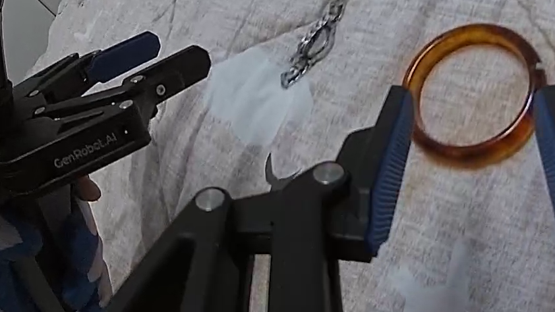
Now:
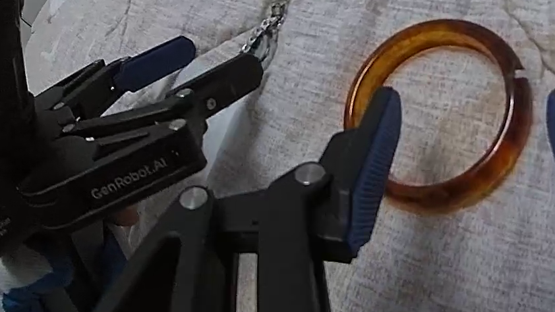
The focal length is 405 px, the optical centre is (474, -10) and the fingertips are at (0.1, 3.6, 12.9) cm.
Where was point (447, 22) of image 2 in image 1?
[484, 26]
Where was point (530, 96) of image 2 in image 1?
[546, 84]
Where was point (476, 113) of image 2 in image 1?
[504, 95]
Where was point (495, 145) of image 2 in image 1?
[517, 119]
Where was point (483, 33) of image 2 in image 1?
[511, 35]
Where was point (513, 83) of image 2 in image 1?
[534, 73]
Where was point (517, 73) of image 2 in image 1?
[537, 65]
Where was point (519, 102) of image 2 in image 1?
[537, 88]
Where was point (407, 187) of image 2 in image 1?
[449, 147]
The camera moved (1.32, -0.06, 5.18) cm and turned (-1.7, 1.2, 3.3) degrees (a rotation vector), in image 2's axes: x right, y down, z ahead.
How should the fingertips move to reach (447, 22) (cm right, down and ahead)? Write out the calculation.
Same point in image 1: (484, 26)
Lens distortion: small
Without the rotation = (484, 26) rotated by (1.7, -1.2, -3.3) degrees = (477, 14)
Shift in x = 477 − 447 = 30 px
Pixels from centre = 477 − 474 = 3 px
Depth = (focal length × move right − pixels from centre × move ahead) ÷ shift = (405 × 1.32 − 3 × 5.18) ÷ 30 = (534.6 − 15.54) ÷ 30 = 519.06 ÷ 30 = 17.3 cm
Right of the camera = (x − centre x) × depth ÷ focal length = (447 − 474) × 17.3 ÷ 405 = -1.2 cm
Down from the camera = (y − centre y) × depth ÷ focal length = (22 − (-10)) × 17.3 ÷ 405 = 1.4 cm
From the fingertips = (right, down, depth) − fingertips = (-1.2, 1.4, 17.3) − (0.1, 3.6, 12.9) = (-1.3, -2.2, 4.4) cm
Would the fingertips close on that exact spot? no
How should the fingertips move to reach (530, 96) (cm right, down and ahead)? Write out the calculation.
Same point in image 1: (546, 84)
Lens distortion: small
Without the rotation = (546, 84) rotated by (1.7, -1.2, -3.3) degrees = (542, 67)
Shift in y = 67 − 96 = -29 px
Pixels from centre = 67 − (-10) = 77 px
Depth = (focal length × move down − pixels from centre × move ahead) ÷ shift = (405 × (-0.06) − 77 × 5.18) ÷ (-29) = (-24.3 − 398.86) ÷ (-29) = -423.16 ÷ (-29) = 14.6 cm
Right of the camera ≈ 2.1 cm
Down from the camera ≈ 4.0 cm
From the fingertips = (right, down, depth) − fingertips = (2.1, 4.0, 14.6) − (0.1, 3.6, 12.9) = (2.0, 0.4, 1.7) cm
Would the fingertips close on that exact spot? no
